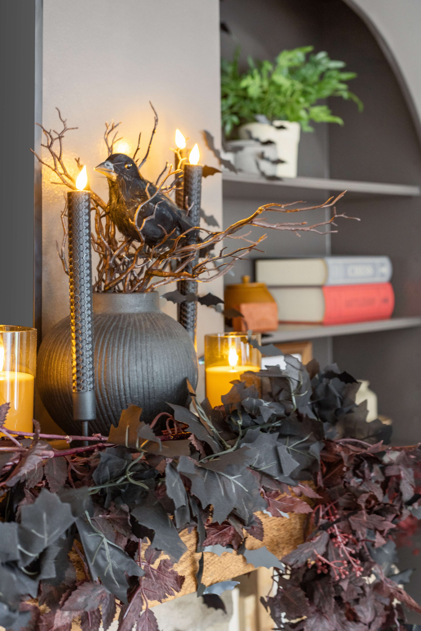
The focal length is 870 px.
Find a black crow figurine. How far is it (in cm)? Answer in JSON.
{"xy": [134, 197], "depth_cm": 99.3}
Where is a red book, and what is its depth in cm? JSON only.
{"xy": [335, 303], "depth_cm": 162.5}
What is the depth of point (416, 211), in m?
1.77
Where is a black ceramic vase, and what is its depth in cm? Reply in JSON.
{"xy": [120, 362], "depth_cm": 96.9}
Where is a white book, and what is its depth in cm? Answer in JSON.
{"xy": [324, 271], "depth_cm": 161.1}
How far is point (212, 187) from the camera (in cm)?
125.7
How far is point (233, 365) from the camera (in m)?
1.07
